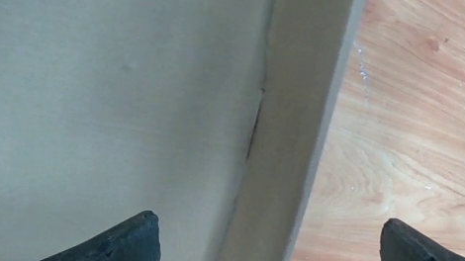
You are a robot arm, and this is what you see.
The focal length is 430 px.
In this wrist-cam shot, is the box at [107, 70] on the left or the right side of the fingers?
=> Left.
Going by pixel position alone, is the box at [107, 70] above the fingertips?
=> Yes.
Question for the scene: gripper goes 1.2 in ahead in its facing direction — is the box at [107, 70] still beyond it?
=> Yes.
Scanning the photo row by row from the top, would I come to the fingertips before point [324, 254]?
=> Yes.
